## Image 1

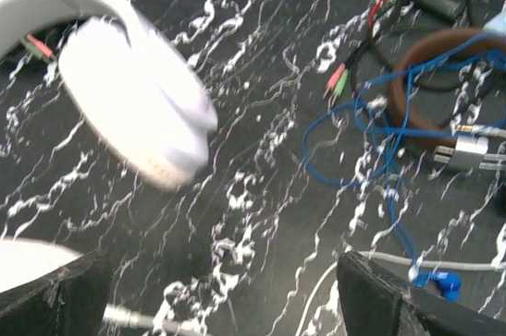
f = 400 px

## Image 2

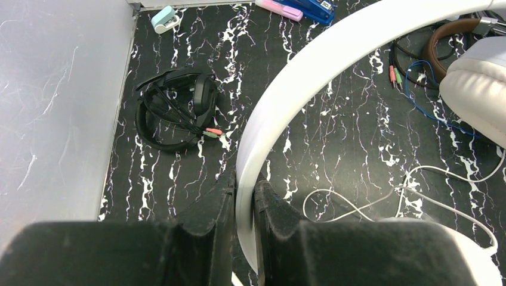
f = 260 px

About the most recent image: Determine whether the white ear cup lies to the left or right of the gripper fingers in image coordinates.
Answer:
right
